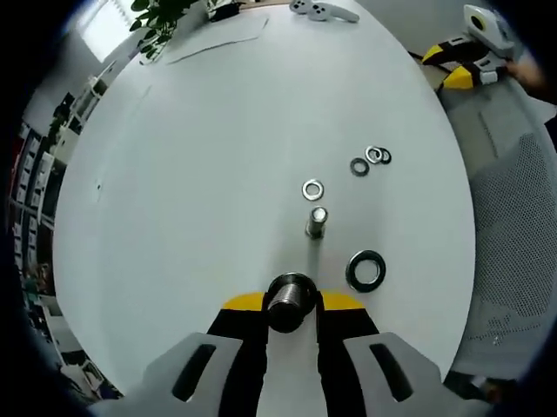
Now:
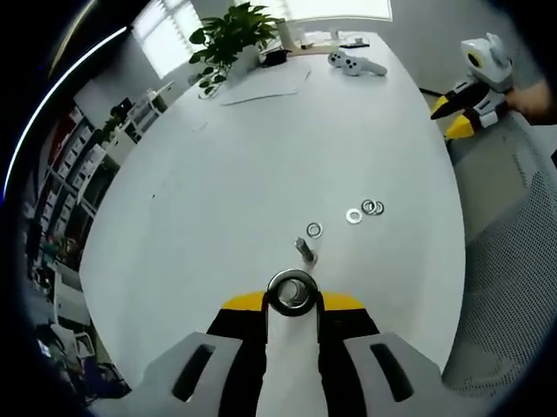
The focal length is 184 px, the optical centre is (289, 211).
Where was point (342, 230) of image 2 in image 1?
[347, 185]
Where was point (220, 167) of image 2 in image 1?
[171, 129]
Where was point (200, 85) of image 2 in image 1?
[142, 51]
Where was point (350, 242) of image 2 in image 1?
[360, 200]
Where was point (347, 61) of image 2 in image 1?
[314, 6]
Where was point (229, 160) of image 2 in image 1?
[181, 119]
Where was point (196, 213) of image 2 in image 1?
[150, 194]
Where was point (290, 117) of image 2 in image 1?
[253, 61]
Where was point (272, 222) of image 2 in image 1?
[253, 187]
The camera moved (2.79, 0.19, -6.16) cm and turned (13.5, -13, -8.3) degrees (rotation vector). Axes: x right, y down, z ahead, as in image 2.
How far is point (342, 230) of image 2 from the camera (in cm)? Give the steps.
Match in image 1: (347, 185)
Lens distortion: small
Without the rotation = (347, 185) rotated by (-13.5, 13, 8.3) degrees = (398, 241)
Disparity in x = 398 - 342 = 56 px
Pixels from centre = 398 - 289 = 109 px
Depth = (focal length * move right - pixels from centre * move ahead) / disparity = (184 * 2.79 - 109 * (-6.16)) / 56 = (513.36 - (-671.44)) / 56 = 1184.8 / 56 = 21.2 cm
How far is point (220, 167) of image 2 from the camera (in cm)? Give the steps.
Match in image 1: (171, 129)
Lens distortion: too large to triangulate
Depth by eye: about 32.4 cm
